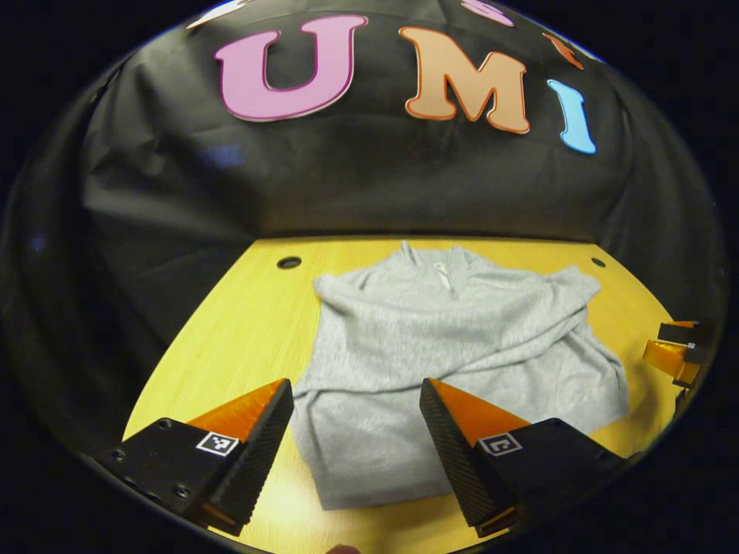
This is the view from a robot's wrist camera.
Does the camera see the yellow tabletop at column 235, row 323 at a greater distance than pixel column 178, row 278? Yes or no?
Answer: no
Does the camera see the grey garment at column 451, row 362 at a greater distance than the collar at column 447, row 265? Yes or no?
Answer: no
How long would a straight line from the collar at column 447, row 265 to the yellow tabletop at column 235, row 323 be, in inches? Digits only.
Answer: 14.8
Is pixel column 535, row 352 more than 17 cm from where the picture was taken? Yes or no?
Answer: yes
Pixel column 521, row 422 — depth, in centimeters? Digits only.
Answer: 7.4
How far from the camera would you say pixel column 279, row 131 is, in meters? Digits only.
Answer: 0.380
